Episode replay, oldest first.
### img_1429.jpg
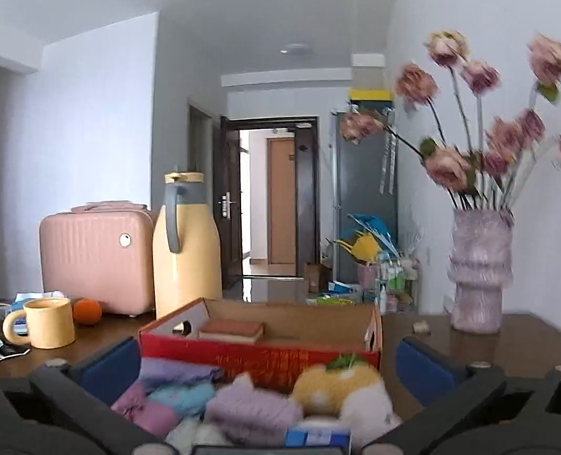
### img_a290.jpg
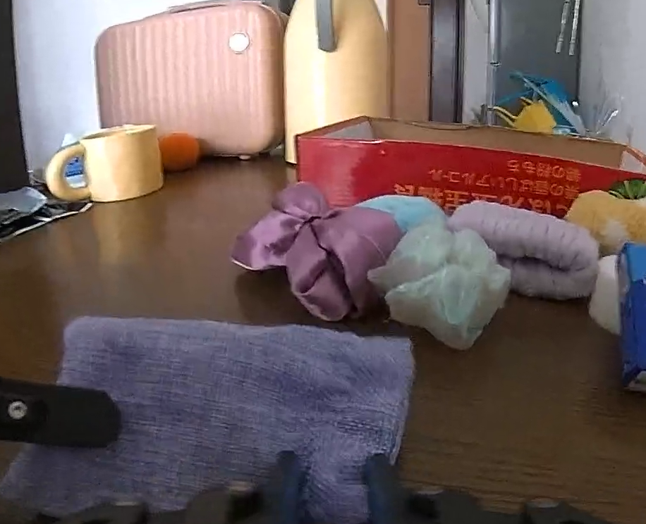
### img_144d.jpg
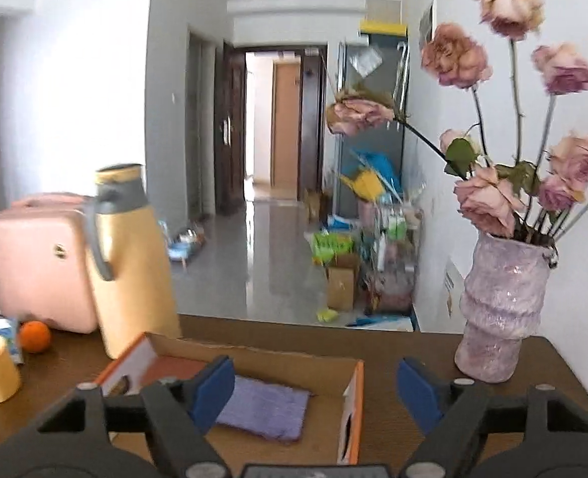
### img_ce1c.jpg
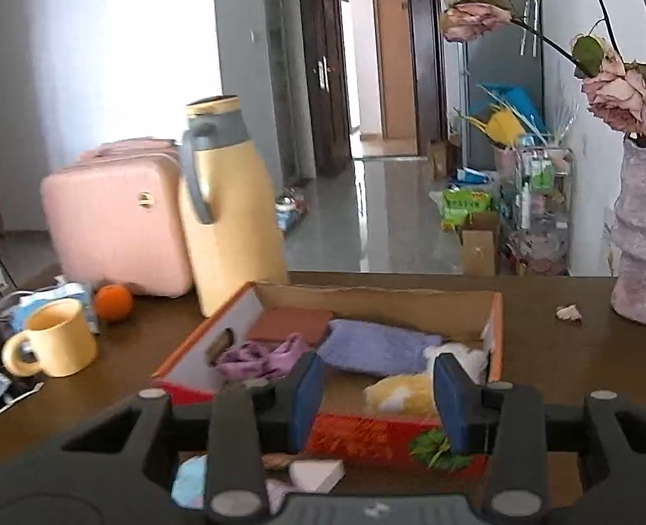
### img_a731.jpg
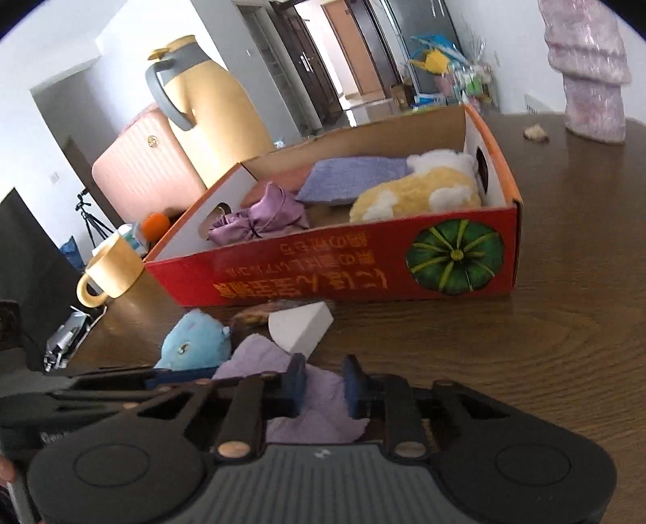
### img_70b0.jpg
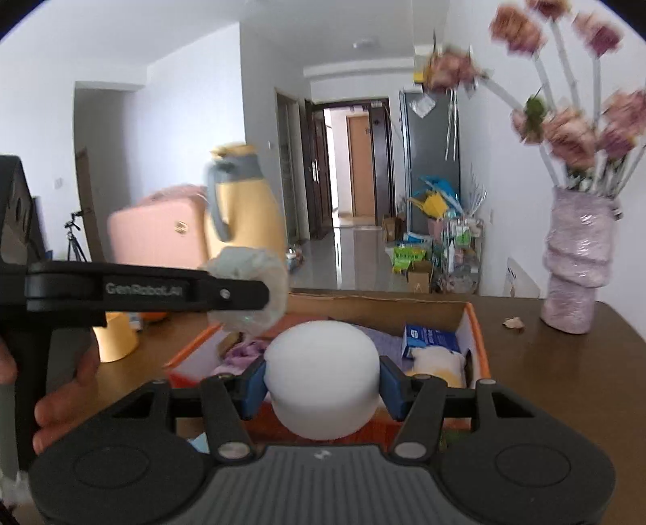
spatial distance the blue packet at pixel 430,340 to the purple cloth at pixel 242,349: 246 millimetres.
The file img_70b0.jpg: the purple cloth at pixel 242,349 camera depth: 374 millimetres.
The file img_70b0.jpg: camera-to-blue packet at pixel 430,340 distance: 378 millimetres.
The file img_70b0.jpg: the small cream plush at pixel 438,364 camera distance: 298 millimetres.
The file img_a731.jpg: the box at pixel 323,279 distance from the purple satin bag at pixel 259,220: 128 millimetres.
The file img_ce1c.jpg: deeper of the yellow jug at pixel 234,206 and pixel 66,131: Pixel 66,131.
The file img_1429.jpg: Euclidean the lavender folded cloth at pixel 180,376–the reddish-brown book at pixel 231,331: 230 millimetres.
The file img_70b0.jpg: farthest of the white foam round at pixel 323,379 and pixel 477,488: The white foam round at pixel 323,379.
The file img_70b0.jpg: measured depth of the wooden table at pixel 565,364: 327 millimetres.
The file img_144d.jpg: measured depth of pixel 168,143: 3089 millimetres.
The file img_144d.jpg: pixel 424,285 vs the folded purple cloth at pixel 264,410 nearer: The folded purple cloth at pixel 264,410.
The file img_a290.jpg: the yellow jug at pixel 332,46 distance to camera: 618 millimetres.
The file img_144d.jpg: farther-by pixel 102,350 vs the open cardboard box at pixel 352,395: 161 millimetres.
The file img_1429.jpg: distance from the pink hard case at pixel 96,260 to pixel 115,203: 155 millimetres.
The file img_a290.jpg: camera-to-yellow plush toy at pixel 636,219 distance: 324 millimetres.
